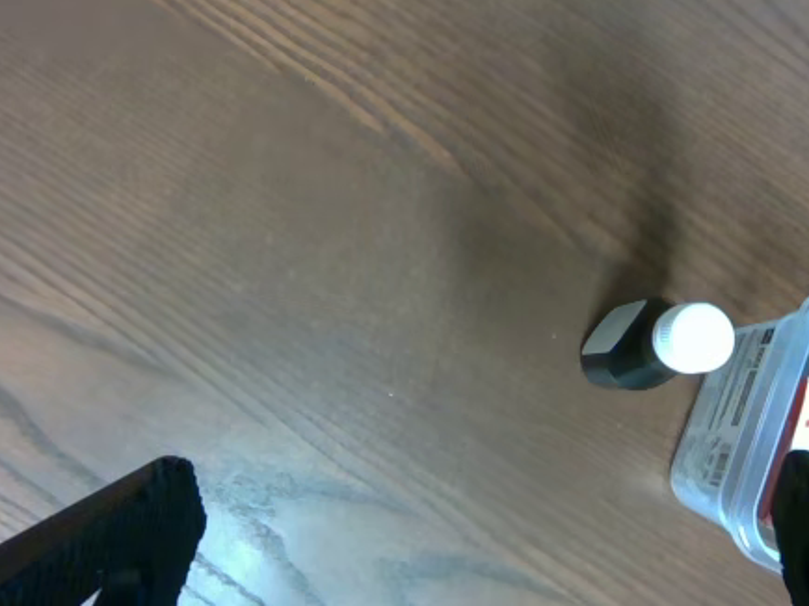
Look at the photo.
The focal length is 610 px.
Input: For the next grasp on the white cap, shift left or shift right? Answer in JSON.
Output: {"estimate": "right"}
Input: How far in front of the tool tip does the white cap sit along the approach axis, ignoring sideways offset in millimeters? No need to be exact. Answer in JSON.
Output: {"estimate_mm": 150}
